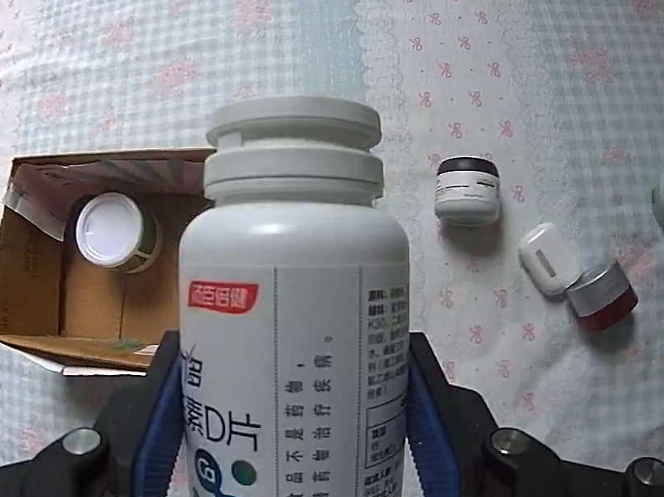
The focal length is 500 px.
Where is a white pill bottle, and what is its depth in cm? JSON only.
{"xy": [292, 271], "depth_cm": 8.2}
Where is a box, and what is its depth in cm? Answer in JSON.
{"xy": [70, 311], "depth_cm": 48.0}
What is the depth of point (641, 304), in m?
0.355
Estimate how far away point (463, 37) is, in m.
0.447
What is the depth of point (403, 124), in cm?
44.5
